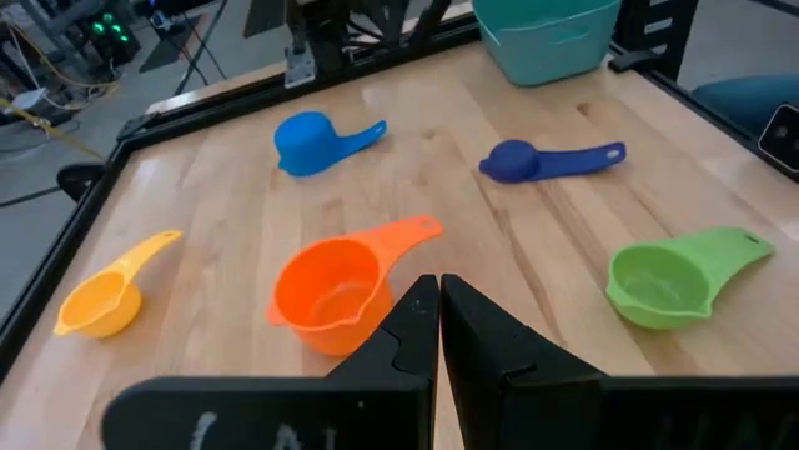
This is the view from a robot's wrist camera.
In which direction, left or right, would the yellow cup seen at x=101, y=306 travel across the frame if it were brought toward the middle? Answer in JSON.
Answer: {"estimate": "right"}
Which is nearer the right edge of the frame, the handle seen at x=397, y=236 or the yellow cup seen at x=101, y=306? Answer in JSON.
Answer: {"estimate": "the handle"}
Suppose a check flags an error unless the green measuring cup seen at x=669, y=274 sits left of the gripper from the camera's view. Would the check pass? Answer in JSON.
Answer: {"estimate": "no"}
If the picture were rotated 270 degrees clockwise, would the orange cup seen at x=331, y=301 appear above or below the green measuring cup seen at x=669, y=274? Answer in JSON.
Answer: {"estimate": "below"}
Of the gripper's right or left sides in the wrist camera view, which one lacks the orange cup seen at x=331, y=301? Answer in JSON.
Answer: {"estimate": "right"}
